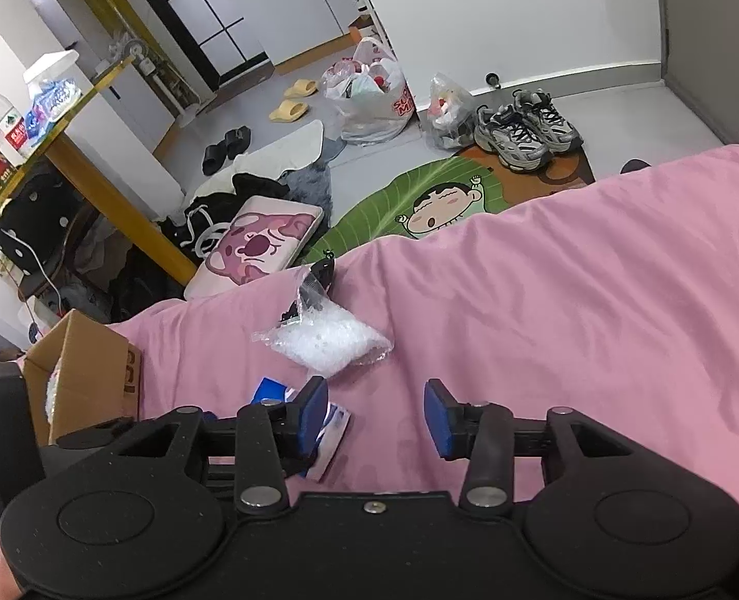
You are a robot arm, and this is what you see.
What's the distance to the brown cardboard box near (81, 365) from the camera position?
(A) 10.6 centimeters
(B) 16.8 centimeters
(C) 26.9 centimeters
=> C
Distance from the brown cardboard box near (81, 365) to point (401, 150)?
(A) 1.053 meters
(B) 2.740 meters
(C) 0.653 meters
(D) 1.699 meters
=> A
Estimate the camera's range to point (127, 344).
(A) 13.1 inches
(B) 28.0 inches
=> A
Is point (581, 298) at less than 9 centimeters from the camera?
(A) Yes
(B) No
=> B
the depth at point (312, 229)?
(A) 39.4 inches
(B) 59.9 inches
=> A
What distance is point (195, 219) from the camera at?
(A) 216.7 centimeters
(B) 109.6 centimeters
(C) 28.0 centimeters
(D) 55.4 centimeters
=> B
